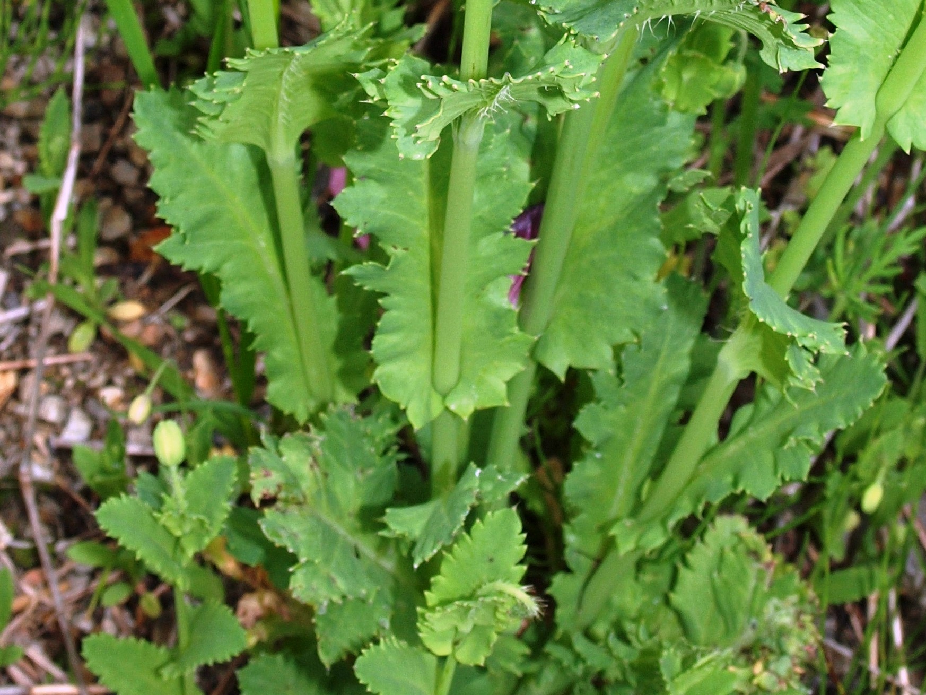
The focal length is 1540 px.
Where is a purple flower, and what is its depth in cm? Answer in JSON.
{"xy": [529, 233], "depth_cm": 61.5}
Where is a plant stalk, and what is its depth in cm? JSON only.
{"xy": [557, 234], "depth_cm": 57.0}
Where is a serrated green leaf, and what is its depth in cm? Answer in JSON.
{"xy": [226, 235], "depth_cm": 62.9}
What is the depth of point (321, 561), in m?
0.602
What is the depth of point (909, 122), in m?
0.506
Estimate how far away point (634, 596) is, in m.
0.671
